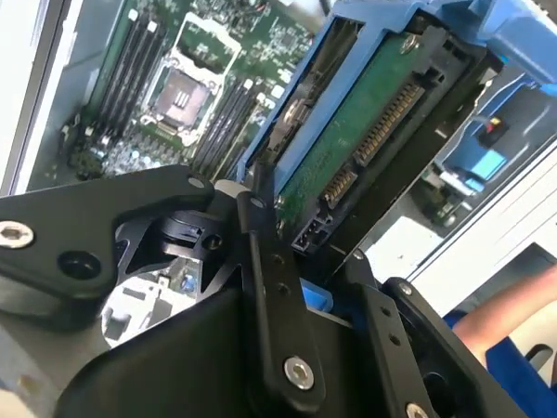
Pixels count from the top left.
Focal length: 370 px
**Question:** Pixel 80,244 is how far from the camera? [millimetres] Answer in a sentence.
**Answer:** The camera sees pixel 80,244 at a depth of 70 mm.

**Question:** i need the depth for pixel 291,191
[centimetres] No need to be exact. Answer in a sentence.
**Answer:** In this image, the depth of pixel 291,191 is roughly 13 cm.

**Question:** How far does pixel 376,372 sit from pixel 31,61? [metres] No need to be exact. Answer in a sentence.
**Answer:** Measured in 3D, the distance from pixel 31,61 to pixel 376,372 is 0.35 m.

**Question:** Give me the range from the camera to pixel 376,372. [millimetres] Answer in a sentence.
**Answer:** In this image, the depth of pixel 376,372 is roughly 77 mm.

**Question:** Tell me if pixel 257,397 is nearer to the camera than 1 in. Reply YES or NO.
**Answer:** NO

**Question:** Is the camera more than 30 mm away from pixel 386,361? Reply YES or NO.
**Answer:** YES

